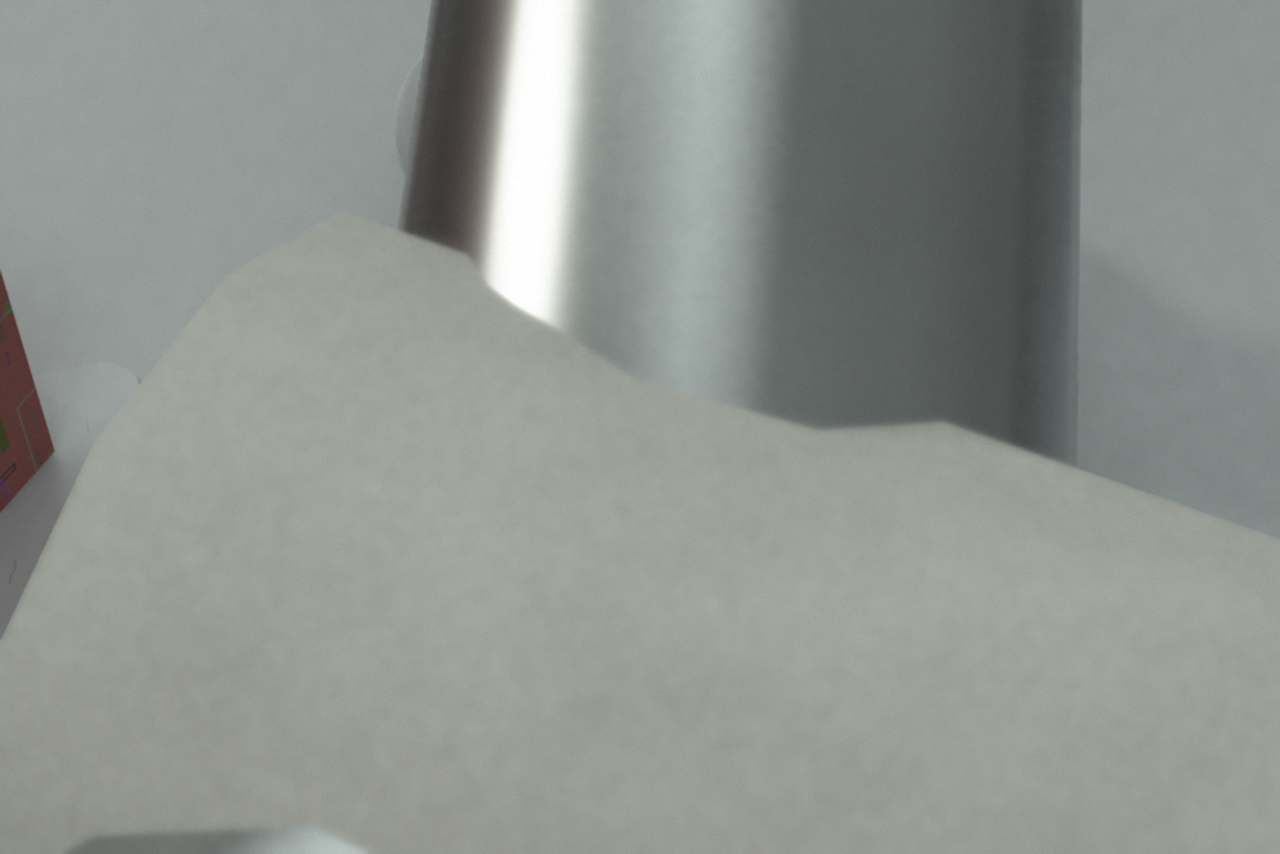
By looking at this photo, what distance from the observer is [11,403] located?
21.34 inches

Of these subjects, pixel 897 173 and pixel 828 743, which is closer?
pixel 828 743

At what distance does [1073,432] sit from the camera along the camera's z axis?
184 mm

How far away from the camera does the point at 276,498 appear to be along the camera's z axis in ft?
0.493

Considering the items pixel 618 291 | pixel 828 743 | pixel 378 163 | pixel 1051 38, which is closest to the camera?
pixel 828 743

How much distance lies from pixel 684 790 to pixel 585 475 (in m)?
0.022

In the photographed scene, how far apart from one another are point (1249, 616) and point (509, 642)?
46 millimetres

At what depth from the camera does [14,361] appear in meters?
0.536

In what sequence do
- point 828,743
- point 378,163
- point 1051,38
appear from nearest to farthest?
point 828,743
point 1051,38
point 378,163

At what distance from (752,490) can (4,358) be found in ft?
1.345

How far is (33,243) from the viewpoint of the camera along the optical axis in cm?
61.3

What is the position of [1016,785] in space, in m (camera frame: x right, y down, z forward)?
(0.022, 0.021, 0.137)

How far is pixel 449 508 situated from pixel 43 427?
0.428 meters

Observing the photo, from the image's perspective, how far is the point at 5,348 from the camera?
53.1cm

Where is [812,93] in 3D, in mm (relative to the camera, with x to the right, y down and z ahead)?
(12, -24, 170)

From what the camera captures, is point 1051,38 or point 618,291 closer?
point 618,291

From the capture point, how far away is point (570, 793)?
14.1 cm

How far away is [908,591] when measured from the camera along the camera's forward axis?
146 millimetres

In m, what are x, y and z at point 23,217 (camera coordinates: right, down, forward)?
(-0.160, -0.054, 0.618)

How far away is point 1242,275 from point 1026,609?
483mm

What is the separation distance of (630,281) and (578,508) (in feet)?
0.069

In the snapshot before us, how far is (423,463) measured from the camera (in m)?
0.152
